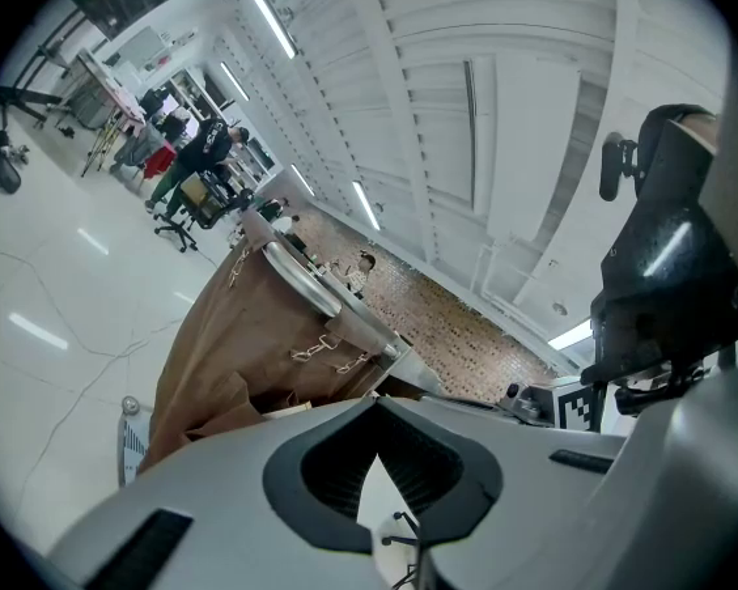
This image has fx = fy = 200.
[request] From the pocket seen at [229, 410], how far is the surface at [233, 279]? Reply in plain English.
[reply] Approximately 0.19 m.
[request] From the surface at [348, 123], how far is the surface at [374, 279]? Reply in plain English.
[reply] Approximately 2.92 m.
[request] From the surface at [343, 242], how far is the surface at [313, 242]? Reply in plain English.
[reply] Approximately 0.75 m.
[request] From the surface at [475, 291], how far is the surface at [224, 335]? Reply in plain English.
[reply] Approximately 4.19 m.
[request] Give me the depth of the pocket seen at [229, 410]. Reply in plain English.
[reply] Depth: 0.23 m.
